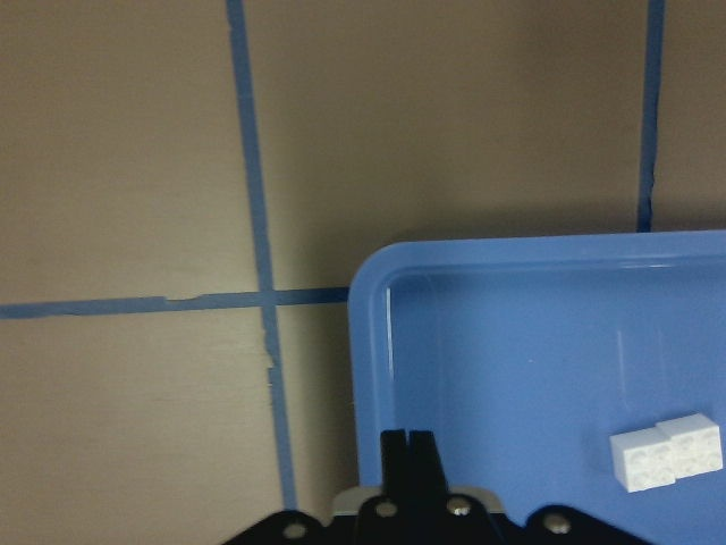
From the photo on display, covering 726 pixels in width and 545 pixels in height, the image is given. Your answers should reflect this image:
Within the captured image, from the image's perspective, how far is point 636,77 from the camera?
0.315 m

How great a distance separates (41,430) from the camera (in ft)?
1.147

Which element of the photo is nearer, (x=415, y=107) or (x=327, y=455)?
(x=415, y=107)

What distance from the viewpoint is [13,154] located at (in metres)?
0.314

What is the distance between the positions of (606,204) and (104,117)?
0.309 metres

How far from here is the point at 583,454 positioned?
363 millimetres

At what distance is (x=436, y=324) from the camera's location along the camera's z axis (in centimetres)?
34.2

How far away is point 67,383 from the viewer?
343mm

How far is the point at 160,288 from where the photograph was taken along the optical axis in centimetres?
33.3

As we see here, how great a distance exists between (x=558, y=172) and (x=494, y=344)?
116 millimetres

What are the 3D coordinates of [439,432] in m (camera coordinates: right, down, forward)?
(0.050, 0.107, 0.357)

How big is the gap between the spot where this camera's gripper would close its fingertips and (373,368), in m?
0.156

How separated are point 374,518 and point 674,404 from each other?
1.066ft

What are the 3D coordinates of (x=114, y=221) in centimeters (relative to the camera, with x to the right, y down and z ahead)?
(-15.5, -3.2, 32.4)

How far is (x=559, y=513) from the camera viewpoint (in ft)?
0.348

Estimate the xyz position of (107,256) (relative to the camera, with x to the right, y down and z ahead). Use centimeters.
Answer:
(-16.1, -1.2, 32.8)

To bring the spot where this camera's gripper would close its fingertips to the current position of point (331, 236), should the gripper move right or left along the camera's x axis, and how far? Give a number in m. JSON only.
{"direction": "left", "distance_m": 0.034}

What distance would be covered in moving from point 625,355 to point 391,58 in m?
0.243

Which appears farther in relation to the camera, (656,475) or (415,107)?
(656,475)

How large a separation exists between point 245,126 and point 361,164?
0.072 meters

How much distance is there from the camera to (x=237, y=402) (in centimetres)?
34.9

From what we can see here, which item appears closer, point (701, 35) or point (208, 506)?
point (701, 35)

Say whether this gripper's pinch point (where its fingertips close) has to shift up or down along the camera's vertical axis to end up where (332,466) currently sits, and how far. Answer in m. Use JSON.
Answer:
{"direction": "down", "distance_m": 0.073}

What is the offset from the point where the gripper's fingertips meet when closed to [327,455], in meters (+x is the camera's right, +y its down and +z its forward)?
(-0.039, 0.066, 0.198)

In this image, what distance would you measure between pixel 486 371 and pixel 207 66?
25.7cm
